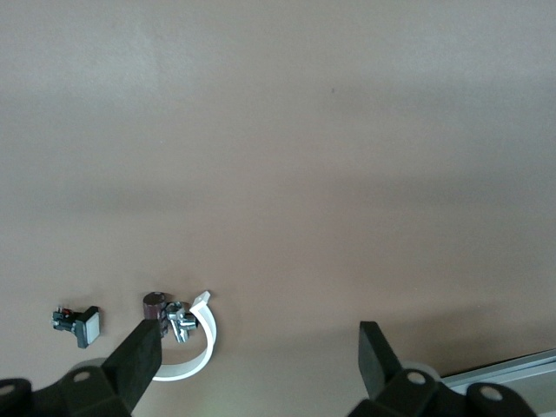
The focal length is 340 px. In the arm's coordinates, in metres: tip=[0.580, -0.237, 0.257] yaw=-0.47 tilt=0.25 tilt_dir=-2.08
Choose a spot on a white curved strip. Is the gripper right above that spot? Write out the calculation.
White curved strip: pixel (168, 373)
Going straight down, the gripper lands at: (274, 191)
Error right in the image ≈ -0.166 m
Error up in the image ≈ -0.283 m
Image right, in the arm's axes = (cos(yaw), sin(yaw)) = (cos(-0.47), sin(-0.47)) = (0.892, -0.453)
Image up, in the arm's axes = (-sin(yaw), cos(yaw)) = (0.453, 0.892)
Move = error right · image right + error up · image up = -0.166 · (0.892, -0.453) + (-0.283) · (0.453, 0.892) = (-0.276, -0.177) m
Goal = tip + move = (0.580, -0.237) + (-0.276, -0.177) = (0.304, -0.414) m
Length of the move = √((-0.276)² + (-0.177)²) = 0.328 m
Lined up (within 0.02 m)? 0.328 ≥ 0.02, so no
